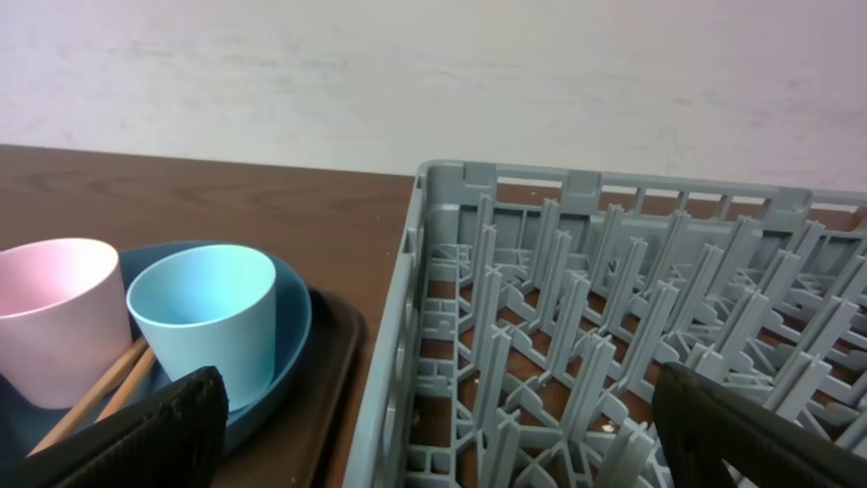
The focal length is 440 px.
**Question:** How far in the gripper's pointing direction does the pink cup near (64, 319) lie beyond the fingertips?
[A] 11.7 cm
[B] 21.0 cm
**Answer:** [A]

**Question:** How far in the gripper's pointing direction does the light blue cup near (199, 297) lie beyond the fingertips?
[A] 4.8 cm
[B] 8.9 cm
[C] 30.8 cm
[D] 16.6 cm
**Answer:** [D]

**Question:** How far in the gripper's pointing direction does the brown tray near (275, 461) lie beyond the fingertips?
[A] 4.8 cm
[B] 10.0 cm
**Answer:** [B]

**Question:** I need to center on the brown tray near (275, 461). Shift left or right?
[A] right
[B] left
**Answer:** [B]

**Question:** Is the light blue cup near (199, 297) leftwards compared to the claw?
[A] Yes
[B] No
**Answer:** [A]

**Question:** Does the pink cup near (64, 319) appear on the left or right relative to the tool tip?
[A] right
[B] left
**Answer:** [B]

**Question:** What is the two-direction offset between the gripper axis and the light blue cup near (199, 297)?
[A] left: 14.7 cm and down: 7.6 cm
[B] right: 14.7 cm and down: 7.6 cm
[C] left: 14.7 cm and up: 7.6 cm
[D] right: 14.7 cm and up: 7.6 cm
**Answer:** [A]

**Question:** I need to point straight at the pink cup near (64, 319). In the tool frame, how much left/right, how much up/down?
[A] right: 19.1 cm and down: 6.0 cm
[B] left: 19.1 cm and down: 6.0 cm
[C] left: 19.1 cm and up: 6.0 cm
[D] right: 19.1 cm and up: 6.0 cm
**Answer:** [B]

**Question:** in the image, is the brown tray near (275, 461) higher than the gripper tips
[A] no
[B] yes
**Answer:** [A]

